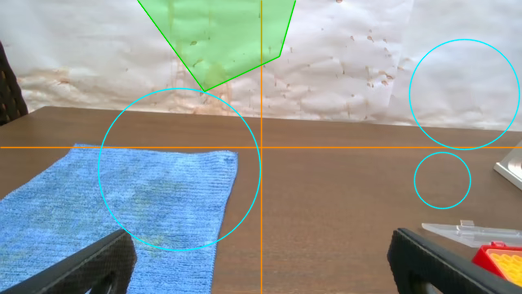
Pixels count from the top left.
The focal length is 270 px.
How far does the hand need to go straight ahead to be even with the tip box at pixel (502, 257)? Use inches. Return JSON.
{"estimate_in": 4.2}
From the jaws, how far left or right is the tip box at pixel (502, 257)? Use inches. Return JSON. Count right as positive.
{"right_in": 8.3}
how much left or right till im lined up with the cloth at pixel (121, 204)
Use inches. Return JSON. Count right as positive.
{"right_in": -7.5}
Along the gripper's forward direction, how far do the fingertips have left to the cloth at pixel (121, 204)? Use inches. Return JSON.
{"estimate_in": 7.7}
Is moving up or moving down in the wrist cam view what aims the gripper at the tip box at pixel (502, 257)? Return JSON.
{"estimate": "down"}
